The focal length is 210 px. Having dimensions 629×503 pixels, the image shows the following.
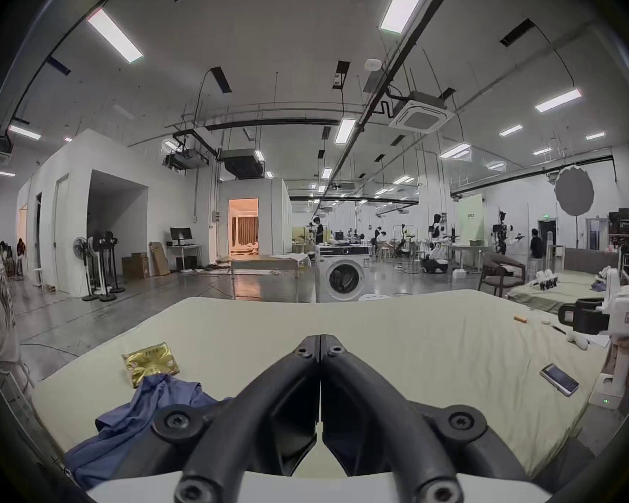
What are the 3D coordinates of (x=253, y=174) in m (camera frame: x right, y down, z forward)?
(-2.082, -2.617, 6.513)

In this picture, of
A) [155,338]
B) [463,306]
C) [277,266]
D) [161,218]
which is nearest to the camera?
[155,338]

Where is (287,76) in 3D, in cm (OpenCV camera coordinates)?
(-74.0, -469.1, 415.0)

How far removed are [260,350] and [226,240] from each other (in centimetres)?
689.0

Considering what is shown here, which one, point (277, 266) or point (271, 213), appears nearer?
point (277, 266)

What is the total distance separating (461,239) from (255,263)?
5710 mm

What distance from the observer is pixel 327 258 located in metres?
2.27

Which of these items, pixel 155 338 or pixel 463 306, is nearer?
pixel 155 338

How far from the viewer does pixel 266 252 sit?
23.038ft

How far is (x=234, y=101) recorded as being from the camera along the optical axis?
16.379ft

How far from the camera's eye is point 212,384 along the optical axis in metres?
0.42

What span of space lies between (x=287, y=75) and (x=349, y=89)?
1.85 metres

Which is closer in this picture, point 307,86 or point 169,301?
point 169,301

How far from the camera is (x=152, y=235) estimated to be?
14.084 ft

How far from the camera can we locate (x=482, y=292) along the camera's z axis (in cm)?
109.8

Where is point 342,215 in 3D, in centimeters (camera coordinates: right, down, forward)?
(116.3, -152.3, 848.3)

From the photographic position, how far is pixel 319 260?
2.27 metres

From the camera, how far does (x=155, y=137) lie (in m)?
5.45

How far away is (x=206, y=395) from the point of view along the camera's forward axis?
35.4cm

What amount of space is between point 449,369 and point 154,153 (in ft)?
30.60

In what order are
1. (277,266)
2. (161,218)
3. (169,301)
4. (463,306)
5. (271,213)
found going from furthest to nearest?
(271,213), (161,218), (169,301), (277,266), (463,306)

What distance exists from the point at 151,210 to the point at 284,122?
408.1 centimetres

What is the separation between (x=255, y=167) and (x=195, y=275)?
371.0 cm
